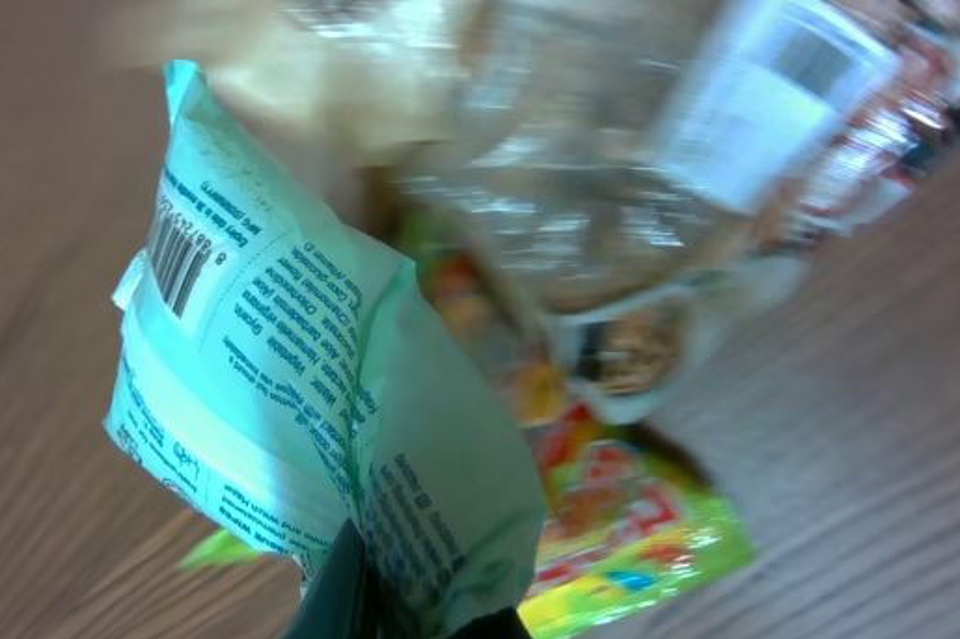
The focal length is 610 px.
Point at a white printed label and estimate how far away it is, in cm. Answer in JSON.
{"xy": [791, 67], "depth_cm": 18.2}
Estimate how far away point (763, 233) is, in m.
0.203
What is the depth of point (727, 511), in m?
0.220
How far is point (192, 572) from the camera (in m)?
0.297
